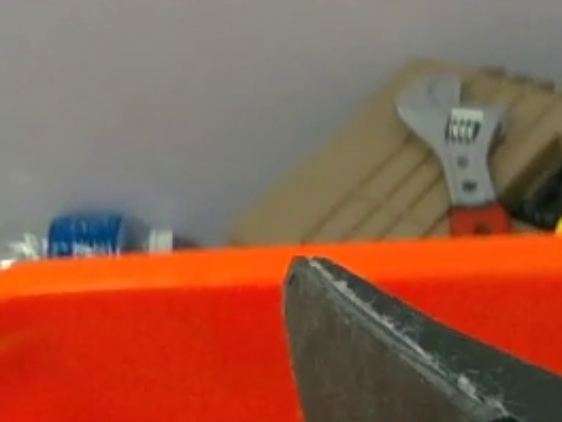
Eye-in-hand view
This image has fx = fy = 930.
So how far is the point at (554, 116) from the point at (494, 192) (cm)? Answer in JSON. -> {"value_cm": 8.1}
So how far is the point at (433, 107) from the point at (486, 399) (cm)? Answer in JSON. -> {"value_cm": 54.3}
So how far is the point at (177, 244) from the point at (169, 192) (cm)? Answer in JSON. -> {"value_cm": 5.3}
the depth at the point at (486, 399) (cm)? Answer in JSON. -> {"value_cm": 9.3}
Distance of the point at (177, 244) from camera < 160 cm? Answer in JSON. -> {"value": true}
